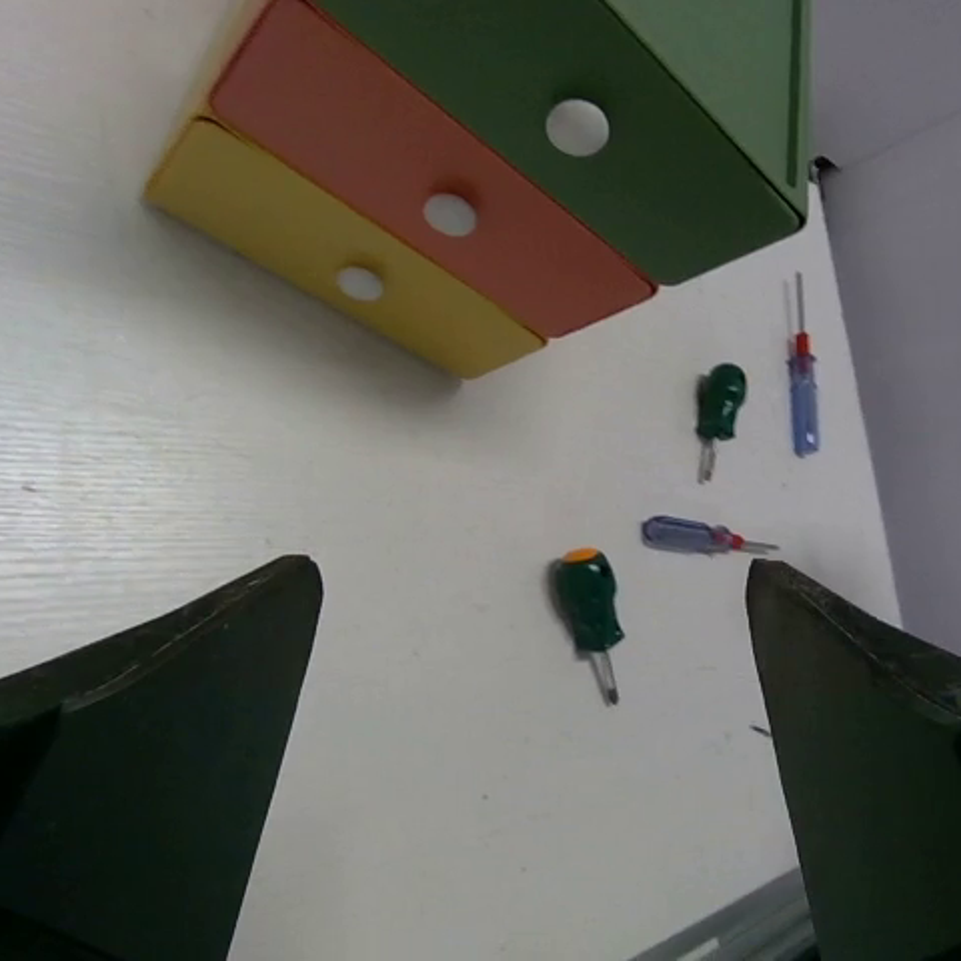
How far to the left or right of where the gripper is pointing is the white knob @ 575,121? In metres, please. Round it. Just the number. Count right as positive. 0.01
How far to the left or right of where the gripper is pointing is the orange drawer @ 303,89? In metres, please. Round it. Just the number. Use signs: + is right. -0.09
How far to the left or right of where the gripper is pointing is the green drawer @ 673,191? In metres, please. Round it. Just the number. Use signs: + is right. 0.05
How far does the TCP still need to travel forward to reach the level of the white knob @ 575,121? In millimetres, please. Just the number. 187
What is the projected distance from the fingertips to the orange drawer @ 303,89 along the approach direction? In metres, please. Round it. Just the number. 0.21
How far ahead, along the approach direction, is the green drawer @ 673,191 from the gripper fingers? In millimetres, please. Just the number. 197
